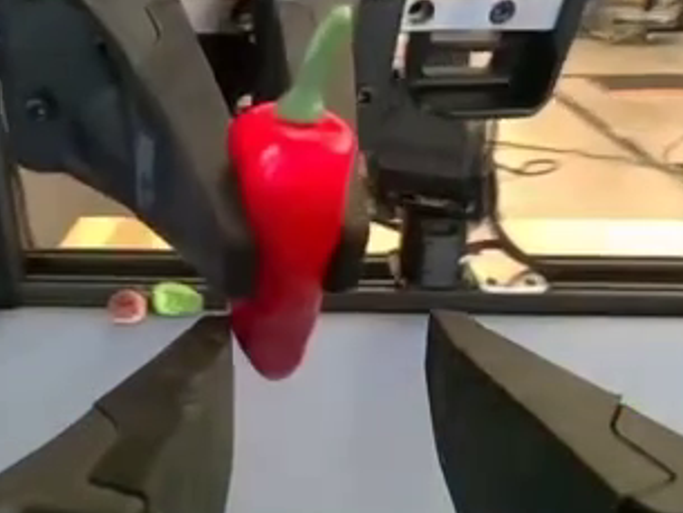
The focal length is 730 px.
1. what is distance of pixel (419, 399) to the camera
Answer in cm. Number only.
50
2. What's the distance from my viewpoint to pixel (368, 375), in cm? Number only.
53
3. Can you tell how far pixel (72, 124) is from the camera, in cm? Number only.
14
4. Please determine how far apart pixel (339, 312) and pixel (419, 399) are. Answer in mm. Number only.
124
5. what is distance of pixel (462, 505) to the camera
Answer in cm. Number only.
9
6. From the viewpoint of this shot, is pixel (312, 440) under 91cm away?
yes
